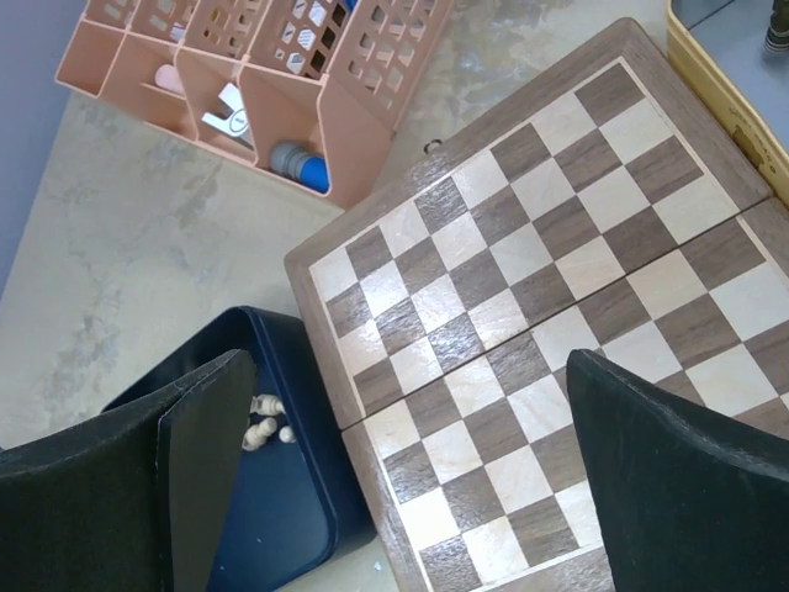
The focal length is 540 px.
Does the dark blue tray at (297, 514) appear on the right-hand side relative to the gripper? Return JSON.
Answer: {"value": false}
What is the projected distance from the fingertips to the dark blue tray along the approach direction? (Unit: cm) Return JSON.
Answer: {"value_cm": 4.3}
